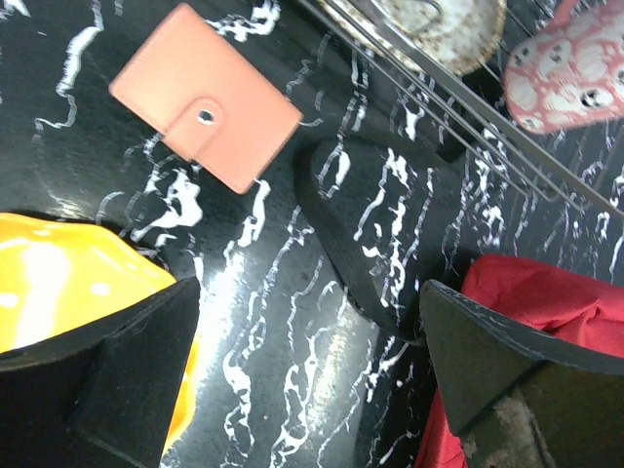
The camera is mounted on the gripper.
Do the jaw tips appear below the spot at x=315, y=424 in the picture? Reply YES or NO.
NO.

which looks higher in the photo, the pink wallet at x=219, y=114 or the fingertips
In the photo, the pink wallet at x=219, y=114 appears higher than the fingertips.

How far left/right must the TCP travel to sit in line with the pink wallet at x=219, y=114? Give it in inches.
2.4 in to the left, approximately.

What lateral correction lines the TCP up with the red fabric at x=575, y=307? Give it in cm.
Maybe 20.0 cm to the right.

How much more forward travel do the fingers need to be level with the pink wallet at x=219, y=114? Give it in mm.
Roughly 142 mm.

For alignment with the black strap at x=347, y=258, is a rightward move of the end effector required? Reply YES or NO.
YES.

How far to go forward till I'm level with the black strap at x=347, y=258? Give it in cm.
That'd be 11.4 cm.

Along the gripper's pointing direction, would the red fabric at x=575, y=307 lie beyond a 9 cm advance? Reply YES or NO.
NO.

